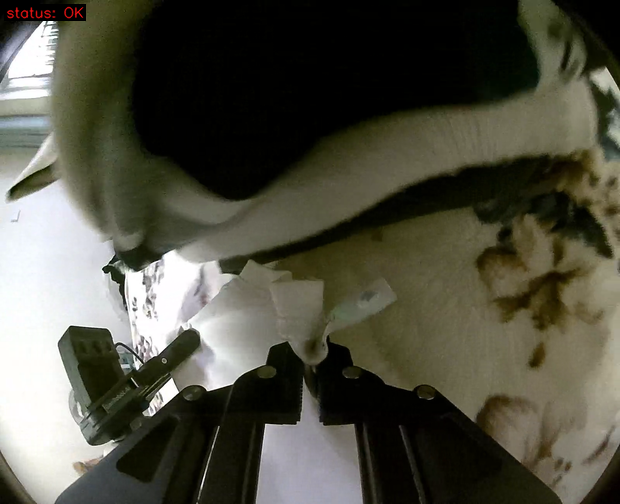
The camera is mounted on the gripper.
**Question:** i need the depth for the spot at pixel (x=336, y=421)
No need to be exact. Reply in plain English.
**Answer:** The spot at pixel (x=336, y=421) is at a depth of 61 millimetres.

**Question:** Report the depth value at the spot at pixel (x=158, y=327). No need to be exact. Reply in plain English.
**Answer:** Relative to the camera, the spot at pixel (x=158, y=327) sits at a depth of 347 millimetres.

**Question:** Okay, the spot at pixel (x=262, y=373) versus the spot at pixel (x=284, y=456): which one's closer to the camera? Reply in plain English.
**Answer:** Looking at the spot at pixel (x=262, y=373) and the spot at pixel (x=284, y=456), the camera sits closer to the spot at pixel (x=262, y=373).

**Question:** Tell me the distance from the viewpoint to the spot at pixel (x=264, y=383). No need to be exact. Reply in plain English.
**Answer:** The spot at pixel (x=264, y=383) lies at roughly 73 millimetres from the camera.

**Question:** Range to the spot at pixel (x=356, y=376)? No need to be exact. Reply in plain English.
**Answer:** The z-distance from the camera to the spot at pixel (x=356, y=376) is 76 millimetres.

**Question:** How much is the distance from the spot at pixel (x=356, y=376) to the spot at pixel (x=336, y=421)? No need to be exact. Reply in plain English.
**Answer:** The spot at pixel (x=356, y=376) and the spot at pixel (x=336, y=421) are 19 millimetres apart.

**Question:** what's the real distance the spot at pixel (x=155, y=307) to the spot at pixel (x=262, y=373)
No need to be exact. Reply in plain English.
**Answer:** In the real scene, the spot at pixel (x=155, y=307) and the spot at pixel (x=262, y=373) are separated by 375 millimetres, point to point.

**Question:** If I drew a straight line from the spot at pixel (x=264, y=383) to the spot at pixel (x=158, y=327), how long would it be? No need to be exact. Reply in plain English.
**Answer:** A straight line from the spot at pixel (x=264, y=383) to the spot at pixel (x=158, y=327) would be 380 millimetres long.

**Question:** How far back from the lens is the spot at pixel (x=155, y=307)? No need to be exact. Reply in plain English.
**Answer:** The spot at pixel (x=155, y=307) appears at a camera distance of 351 millimetres.

